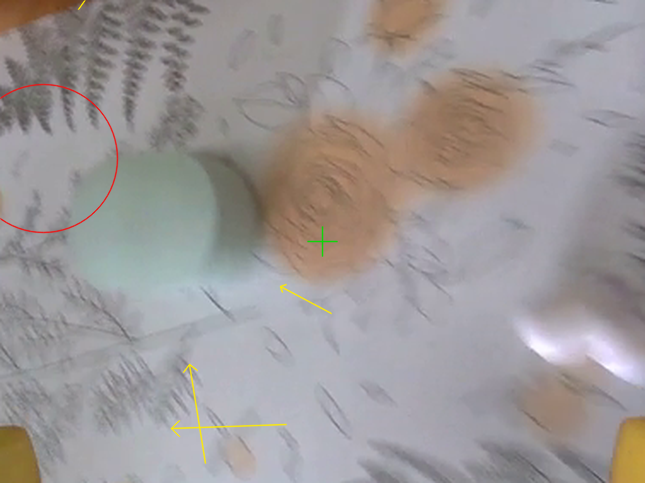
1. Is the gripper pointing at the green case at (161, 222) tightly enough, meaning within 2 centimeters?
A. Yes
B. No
B
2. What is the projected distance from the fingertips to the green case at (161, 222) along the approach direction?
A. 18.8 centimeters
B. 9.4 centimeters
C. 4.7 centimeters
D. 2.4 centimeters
B
